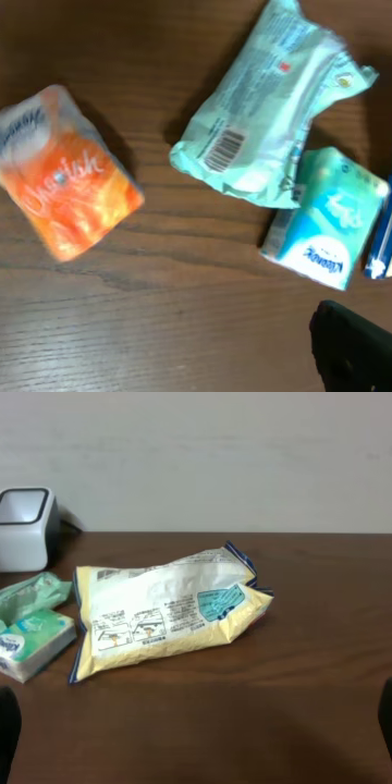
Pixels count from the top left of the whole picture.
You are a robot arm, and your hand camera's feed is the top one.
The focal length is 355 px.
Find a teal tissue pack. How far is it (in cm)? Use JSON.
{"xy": [326, 216], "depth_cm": 20.2}
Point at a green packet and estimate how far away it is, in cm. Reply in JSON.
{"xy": [265, 104], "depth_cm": 18.3}
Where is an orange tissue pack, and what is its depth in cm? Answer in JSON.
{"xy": [58, 171], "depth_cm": 15.9}
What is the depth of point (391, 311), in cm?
26.0
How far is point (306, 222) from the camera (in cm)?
20.1
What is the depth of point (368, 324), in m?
0.077
